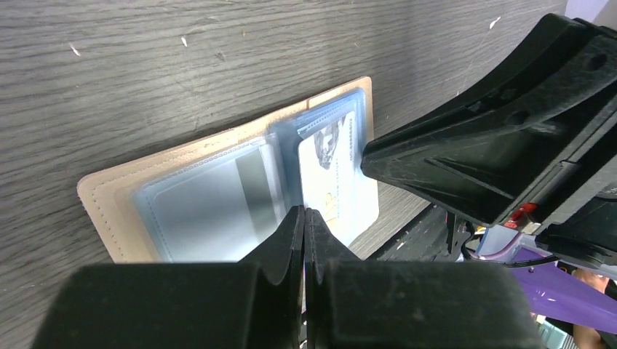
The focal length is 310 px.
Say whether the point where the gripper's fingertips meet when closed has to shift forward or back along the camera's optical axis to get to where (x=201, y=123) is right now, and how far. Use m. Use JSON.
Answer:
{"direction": "back", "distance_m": 0.021}

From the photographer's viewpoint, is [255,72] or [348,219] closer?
[255,72]

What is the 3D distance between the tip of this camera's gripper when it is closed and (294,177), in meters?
0.020

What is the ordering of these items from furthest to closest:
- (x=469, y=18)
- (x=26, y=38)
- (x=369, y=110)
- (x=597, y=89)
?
(x=469, y=18) → (x=369, y=110) → (x=597, y=89) → (x=26, y=38)

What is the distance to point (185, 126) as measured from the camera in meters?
0.124

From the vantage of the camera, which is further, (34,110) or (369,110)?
(369,110)

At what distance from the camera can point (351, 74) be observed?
0.598 ft

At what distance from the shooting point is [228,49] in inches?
5.04

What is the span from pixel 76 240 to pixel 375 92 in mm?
173

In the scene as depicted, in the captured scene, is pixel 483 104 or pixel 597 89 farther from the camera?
pixel 483 104

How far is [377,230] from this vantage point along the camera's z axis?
0.248 metres

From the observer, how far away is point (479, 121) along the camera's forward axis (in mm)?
156

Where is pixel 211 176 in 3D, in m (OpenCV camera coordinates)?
(-0.041, 0.000, 0.133)

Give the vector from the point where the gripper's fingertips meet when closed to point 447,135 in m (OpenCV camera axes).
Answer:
(0.074, -0.039, 0.011)

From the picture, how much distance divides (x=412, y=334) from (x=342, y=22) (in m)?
0.168

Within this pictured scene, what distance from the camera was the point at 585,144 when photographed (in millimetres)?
138

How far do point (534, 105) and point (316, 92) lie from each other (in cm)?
10.2

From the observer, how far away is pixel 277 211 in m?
0.162

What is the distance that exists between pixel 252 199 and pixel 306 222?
4.0 centimetres

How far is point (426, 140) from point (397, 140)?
0.019 meters

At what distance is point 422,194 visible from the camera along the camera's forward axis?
18.2 cm

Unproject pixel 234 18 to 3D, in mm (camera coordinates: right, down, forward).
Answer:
(-30, -64, 127)

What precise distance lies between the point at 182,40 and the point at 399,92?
153mm

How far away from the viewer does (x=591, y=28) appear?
0.146m

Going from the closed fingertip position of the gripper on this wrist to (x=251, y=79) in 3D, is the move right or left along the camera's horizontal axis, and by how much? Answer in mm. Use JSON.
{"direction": "left", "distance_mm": 22}

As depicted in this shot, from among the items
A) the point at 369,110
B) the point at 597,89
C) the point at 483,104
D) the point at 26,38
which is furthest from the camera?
the point at 369,110

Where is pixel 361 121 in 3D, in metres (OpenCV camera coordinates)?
(0.031, -0.032, 0.186)
